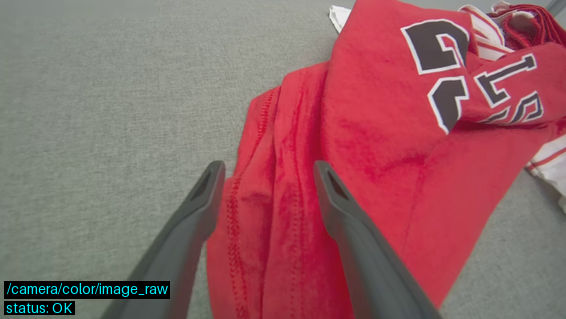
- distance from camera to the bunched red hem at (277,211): 0.12 m
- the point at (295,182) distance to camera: 0.13 m
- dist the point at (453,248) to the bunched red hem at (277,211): 0.11 m
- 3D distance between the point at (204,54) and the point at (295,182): 0.14 m
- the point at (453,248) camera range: 0.14 m
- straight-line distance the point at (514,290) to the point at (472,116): 0.11 m
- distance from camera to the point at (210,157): 0.14 m
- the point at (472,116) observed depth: 0.16 m
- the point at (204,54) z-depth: 0.19 m
